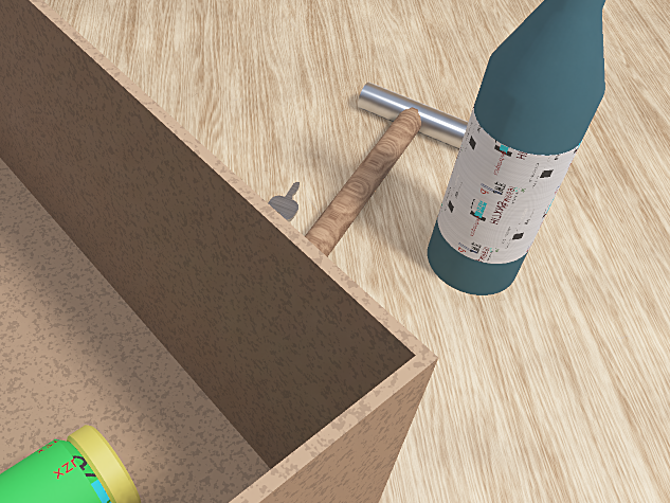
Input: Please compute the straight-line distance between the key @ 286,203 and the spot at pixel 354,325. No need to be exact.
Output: About 0.33 metres
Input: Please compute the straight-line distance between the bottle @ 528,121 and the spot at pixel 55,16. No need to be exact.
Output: About 0.29 metres
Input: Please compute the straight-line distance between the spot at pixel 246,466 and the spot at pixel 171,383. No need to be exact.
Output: About 0.08 metres
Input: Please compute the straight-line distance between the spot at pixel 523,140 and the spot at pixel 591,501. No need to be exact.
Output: About 0.24 metres
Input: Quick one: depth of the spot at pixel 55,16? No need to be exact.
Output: About 0.41 metres
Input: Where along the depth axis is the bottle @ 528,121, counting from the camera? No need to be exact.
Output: About 0.47 metres
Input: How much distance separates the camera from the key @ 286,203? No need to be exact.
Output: About 0.64 metres
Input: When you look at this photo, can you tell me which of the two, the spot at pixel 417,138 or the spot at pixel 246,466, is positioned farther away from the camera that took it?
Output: The spot at pixel 417,138
